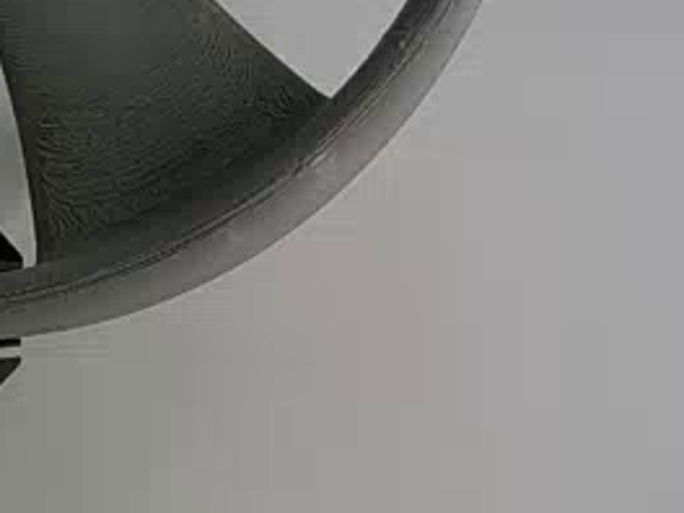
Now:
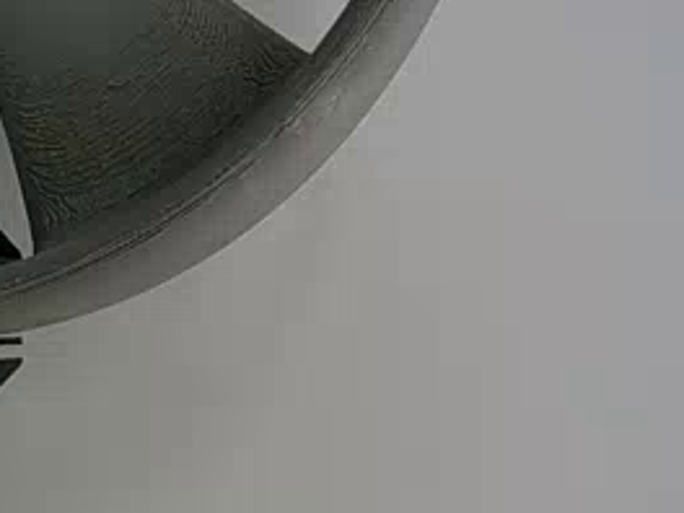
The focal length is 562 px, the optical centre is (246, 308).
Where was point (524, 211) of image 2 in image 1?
[437, 361]
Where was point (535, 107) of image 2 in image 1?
[454, 298]
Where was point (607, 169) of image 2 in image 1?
[491, 343]
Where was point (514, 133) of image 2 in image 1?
[439, 312]
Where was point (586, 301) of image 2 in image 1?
[466, 423]
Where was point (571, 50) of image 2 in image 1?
[481, 266]
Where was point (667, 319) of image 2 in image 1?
[512, 440]
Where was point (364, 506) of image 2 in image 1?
out of view
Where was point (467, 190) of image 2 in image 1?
[405, 343]
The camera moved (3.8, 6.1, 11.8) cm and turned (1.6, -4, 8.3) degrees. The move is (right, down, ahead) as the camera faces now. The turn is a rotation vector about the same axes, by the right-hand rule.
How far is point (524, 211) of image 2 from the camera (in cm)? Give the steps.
Match in image 1: (437, 361)
Lens distortion: small
With the camera's turn undone = (437, 361) rotated by (-1.6, 4, -8.3) degrees = (489, 347)
Parallax in y = 347 − 211 = 136 px
Pixels from centre = 347 − 308 = 39 px
Depth = (focal length × move down − pixels from centre × move ahead) / parallax = (562 × 6.1 − 39 × 11.8) / 136 = (3428.2 − 460.2) / 136 = 2968 / 136 = 21.8 cm
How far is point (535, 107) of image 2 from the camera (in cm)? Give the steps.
Match in image 1: (454, 298)
Lens distortion: small
With the camera's turn undone = (454, 298) rotated by (-1.6, 4, -8.3) degrees = (497, 280)
Parallax in y = 280 − 107 = 173 px
Pixels from centre = 280 − 308 = -28 px
Depth = (focal length × move down − pixels from centre × move ahead) / parallax = (562 × 6.1 − (-28) × 11.8) / 173 = (3428.2 − (-330.4)) / 173 = 3758.6 / 173 = 21.7 cm
